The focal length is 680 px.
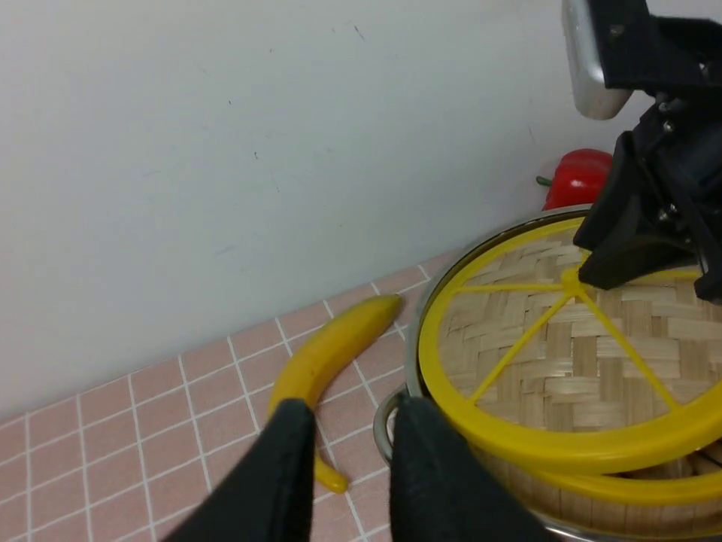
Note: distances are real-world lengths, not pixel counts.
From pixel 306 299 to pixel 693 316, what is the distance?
0.327 meters

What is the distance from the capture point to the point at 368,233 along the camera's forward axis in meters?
0.598

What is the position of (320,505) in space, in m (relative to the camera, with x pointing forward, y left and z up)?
(0.482, 0.029, -0.167)

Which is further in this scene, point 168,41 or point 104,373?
point 104,373

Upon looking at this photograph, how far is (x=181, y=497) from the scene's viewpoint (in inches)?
19.94

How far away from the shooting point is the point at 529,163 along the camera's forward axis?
606 millimetres

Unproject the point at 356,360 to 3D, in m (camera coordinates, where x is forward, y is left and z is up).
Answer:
(0.565, 0.004, -0.075)

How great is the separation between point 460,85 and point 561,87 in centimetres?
9.3

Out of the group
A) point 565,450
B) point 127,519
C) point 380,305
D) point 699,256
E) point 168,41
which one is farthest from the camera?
point 380,305

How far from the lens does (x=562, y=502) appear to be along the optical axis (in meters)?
0.386

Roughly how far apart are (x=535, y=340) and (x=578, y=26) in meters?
0.201

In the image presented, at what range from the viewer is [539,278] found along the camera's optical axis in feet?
1.511

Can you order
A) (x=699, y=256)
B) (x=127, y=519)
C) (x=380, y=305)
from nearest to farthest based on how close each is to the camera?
(x=699, y=256), (x=127, y=519), (x=380, y=305)

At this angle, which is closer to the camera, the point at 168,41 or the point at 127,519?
the point at 168,41

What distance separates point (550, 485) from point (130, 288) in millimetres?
360

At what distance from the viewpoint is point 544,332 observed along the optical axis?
42.5 centimetres

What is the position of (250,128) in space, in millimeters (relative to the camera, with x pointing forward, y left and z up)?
(501, 82, 106)

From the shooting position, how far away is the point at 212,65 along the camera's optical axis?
0.464 metres

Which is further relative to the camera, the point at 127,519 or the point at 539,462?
the point at 127,519

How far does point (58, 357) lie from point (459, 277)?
349 millimetres

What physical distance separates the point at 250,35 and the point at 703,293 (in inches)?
12.65

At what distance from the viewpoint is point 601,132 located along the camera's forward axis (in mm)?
610

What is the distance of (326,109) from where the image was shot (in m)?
0.511
